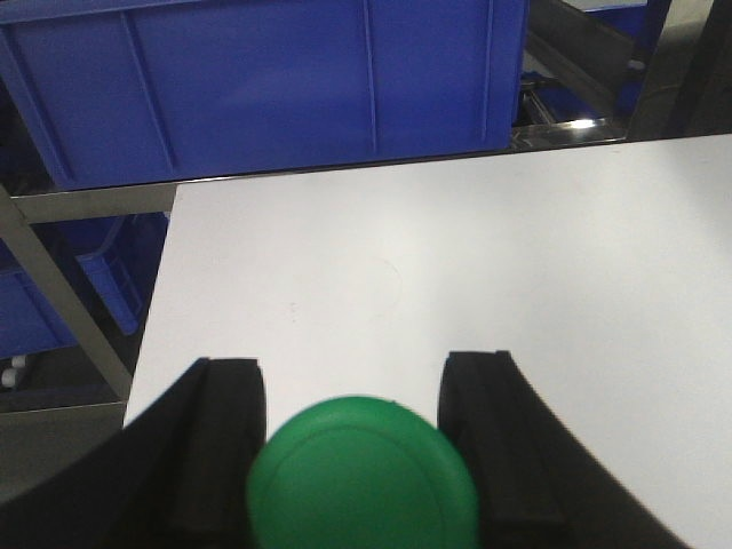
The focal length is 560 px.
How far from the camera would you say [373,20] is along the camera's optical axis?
44.8 centimetres

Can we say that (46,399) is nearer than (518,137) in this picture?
No

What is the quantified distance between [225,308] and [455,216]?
170 mm

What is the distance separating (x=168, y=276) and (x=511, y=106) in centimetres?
32.7

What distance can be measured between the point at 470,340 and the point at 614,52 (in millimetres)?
474

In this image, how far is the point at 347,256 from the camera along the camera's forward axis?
1.250ft

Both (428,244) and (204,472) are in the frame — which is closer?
(204,472)

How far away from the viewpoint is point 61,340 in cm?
93.9

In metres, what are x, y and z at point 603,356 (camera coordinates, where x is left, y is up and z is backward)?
(-0.140, -0.059, -0.315)

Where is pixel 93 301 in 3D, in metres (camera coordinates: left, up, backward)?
(0.326, -0.066, -0.728)

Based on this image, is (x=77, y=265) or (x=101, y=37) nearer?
(x=101, y=37)

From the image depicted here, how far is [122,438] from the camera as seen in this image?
8.4 centimetres

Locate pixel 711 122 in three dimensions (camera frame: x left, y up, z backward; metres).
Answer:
(-0.367, 0.128, -0.577)

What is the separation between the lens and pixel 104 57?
17.96 inches

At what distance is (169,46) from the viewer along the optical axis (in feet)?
1.487

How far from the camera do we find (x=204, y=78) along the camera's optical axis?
470mm

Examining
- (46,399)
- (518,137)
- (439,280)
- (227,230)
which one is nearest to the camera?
(439,280)

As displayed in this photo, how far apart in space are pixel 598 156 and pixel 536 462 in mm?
405

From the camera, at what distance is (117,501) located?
0.224ft

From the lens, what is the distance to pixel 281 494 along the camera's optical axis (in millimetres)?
85

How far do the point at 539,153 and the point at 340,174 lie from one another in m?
0.156

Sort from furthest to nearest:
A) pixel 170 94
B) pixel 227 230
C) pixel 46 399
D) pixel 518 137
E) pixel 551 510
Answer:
pixel 46 399, pixel 518 137, pixel 170 94, pixel 227 230, pixel 551 510

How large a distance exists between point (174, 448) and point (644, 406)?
27.8 cm
